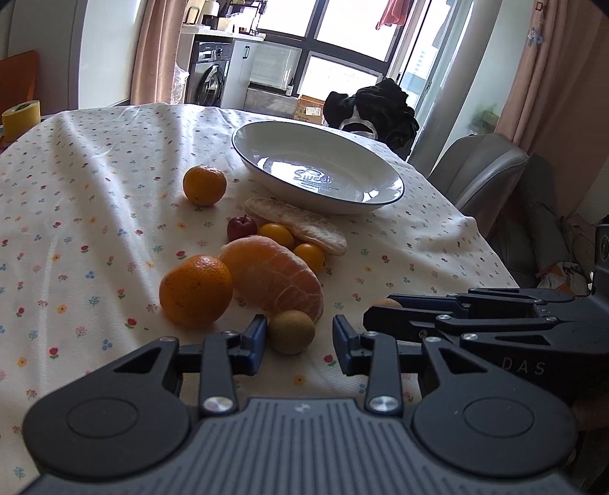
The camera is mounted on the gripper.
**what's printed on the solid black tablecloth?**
The tablecloth is white, not black, and it has small colorful flowers on it.

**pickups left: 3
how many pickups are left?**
There are 3 pickups left.

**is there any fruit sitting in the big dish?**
No, it looks empty.

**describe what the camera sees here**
A black gripper reaches over a table with oranges, peeled citrus pieces and other small fruits near a large dish, with a washing machine and windows in the background.

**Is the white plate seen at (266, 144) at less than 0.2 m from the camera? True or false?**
false

